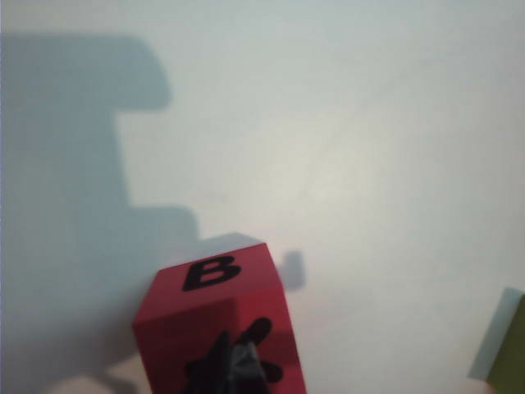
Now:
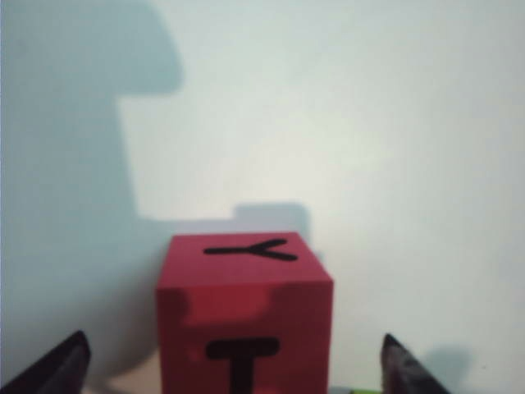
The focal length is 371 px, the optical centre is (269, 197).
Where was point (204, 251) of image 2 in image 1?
moved
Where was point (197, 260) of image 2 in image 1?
moved
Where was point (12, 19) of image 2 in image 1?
out of view
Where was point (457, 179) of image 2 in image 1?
out of view
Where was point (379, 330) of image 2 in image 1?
out of view
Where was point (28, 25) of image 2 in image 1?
out of view
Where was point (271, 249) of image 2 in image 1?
moved
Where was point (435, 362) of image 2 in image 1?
out of view
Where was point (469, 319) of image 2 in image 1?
out of view
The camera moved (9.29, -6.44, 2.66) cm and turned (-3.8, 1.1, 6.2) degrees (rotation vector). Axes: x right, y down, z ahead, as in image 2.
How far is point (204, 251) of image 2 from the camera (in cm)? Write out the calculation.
Same point in image 1: it moved, so can't triangulate
Depth by eye ≈ 13.0 cm
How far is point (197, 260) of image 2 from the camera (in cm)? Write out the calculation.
Same point in image 1: it moved, so can't triangulate
Depth by eye ≈ 12.1 cm
